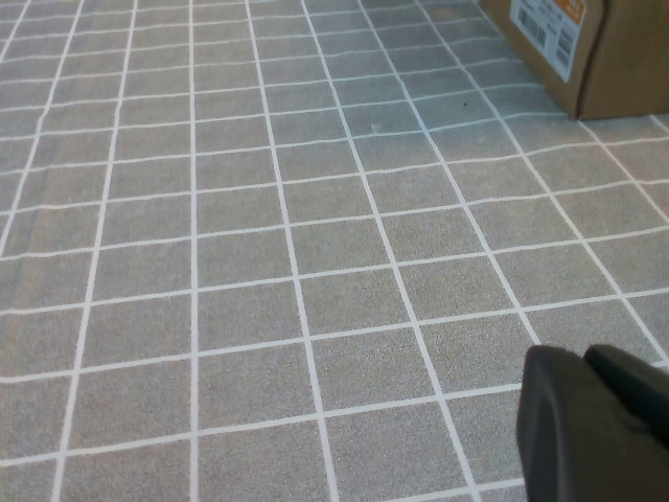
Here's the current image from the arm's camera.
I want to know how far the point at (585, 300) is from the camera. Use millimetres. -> 293 millimetres
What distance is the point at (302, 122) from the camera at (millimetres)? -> 412 millimetres
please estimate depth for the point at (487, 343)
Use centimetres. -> 27.6 centimetres
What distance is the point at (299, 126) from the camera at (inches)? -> 16.1 inches
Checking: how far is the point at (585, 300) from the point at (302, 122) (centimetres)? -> 21.1 centimetres
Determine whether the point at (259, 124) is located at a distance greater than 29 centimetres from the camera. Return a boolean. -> True
